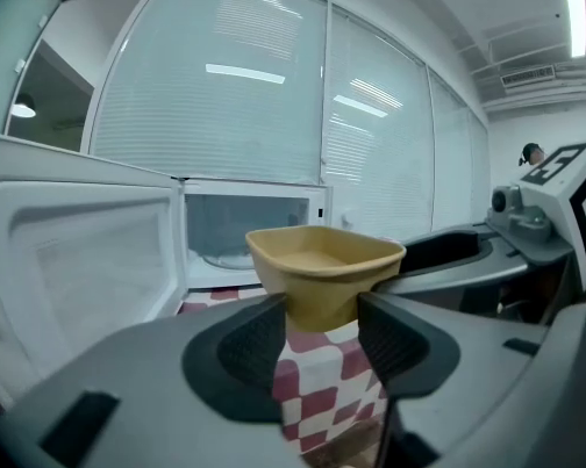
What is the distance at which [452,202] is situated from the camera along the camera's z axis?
1.28 metres

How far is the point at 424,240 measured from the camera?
0.14 m

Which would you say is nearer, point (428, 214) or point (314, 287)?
point (314, 287)

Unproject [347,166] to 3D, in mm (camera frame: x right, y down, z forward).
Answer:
(276, -350, 832)

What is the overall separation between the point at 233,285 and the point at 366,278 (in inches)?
13.95

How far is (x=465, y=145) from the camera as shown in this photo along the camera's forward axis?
4.166 ft

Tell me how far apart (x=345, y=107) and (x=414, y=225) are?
95.6 cm

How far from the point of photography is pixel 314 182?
0.80 m

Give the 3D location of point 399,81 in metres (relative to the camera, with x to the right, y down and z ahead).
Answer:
(0.743, -1.104, 0.836)

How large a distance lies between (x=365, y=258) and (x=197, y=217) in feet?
1.65

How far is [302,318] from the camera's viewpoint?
12.2 centimetres

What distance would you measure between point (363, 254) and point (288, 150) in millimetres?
685

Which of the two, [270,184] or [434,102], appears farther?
[434,102]

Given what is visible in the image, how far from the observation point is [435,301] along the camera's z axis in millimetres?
77

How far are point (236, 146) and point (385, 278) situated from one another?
0.73 m

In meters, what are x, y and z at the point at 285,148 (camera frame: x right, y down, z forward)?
(-0.042, -0.380, 0.723)

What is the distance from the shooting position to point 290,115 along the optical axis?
0.69 meters

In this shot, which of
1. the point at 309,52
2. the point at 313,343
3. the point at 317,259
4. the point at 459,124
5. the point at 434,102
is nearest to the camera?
the point at 317,259

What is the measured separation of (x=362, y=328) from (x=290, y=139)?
0.79 m

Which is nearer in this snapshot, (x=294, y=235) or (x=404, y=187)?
(x=294, y=235)

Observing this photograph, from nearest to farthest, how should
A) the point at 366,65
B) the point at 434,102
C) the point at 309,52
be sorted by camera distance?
the point at 309,52 → the point at 366,65 → the point at 434,102

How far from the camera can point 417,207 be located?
3.567 ft

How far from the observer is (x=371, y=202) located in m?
0.93
